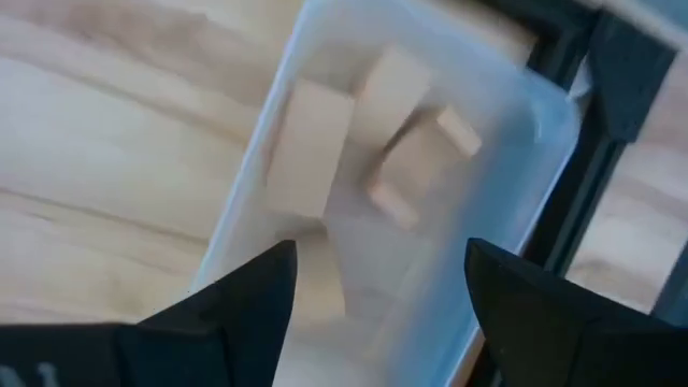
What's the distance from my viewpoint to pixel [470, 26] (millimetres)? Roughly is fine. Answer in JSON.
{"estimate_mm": 204}
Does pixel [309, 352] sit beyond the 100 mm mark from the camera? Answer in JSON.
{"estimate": true}
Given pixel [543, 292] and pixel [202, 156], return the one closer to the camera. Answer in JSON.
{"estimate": "pixel [543, 292]"}
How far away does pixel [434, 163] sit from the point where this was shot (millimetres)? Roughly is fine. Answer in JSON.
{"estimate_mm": 200}
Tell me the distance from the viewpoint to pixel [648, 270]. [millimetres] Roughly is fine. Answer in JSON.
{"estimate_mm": 279}
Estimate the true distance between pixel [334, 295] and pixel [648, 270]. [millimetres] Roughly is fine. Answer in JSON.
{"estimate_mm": 265}
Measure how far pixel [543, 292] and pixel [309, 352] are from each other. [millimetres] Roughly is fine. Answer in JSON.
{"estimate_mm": 185}
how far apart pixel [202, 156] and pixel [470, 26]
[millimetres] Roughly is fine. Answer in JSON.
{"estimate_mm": 169}
